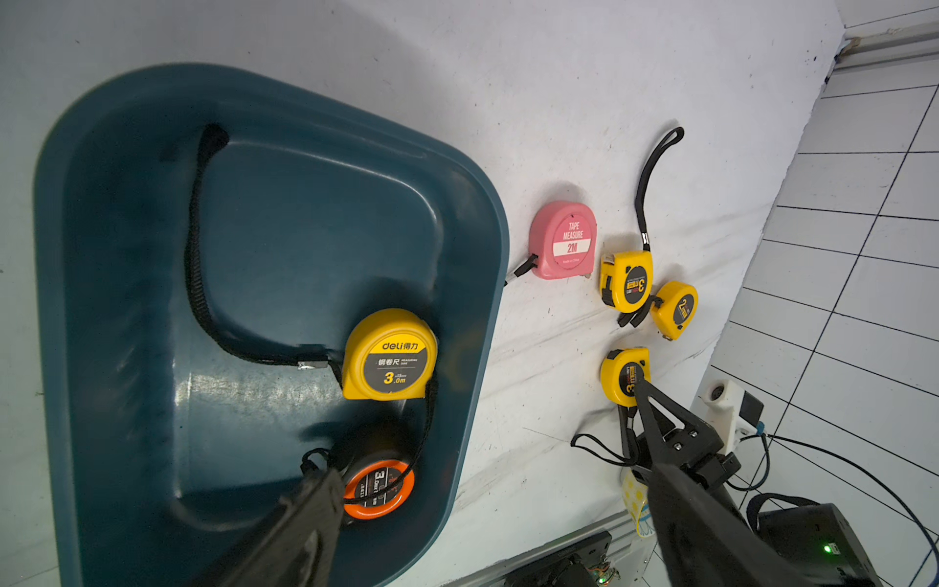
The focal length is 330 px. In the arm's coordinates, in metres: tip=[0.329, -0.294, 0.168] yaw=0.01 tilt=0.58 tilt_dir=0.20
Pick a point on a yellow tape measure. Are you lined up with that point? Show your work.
Yellow tape measure: pixel (389, 363)
Spot straight below the gripper: (357, 307)
Offset right in the image ≈ 0.010 m
Offset up in the image ≈ -0.027 m
Image right, in the arm's axes = (cos(yaw), sin(yaw)) = (cos(0.01), sin(0.01)) = (1.000, 0.010)
Image up, in the arm's axes = (-sin(yaw), cos(yaw)) = (-0.010, 1.000)
Move = offset right · image right + offset up · image up = 0.010 · (1.000, 0.010) + (-0.027) · (-0.010, 1.000) = (0.010, -0.027) m
Goal = tip + move = (0.329, -0.294) + (0.010, -0.027) = (0.339, -0.321) m
Distance to move = √(0.010² + (-0.027)²) = 0.029 m
Lined up (within 0.02 m)? 0.029 ≥ 0.02, so no
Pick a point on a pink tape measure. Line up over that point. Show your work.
Pink tape measure: pixel (562, 235)
Spot straight below the gripper: (357, 307)
Offset right in the image ≈ 0.154 m
Offset up in the image ≈ 0.029 m
Image right, in the arm's axes = (cos(yaw), sin(yaw)) = (cos(0.01), sin(0.01)) = (1.000, 0.010)
Image up, in the arm's axes = (-sin(yaw), cos(yaw)) = (-0.010, 1.000)
Move = offset right · image right + offset up · image up = 0.154 · (1.000, 0.010) + 0.029 · (-0.010, 1.000) = (0.154, 0.031) m
Goal = tip + move = (0.329, -0.294) + (0.154, 0.031) = (0.483, -0.263) m
Distance to move = √(0.154² + 0.031²) = 0.157 m
Lined up already (within 0.02 m)? 0.157 ≥ 0.02, so no
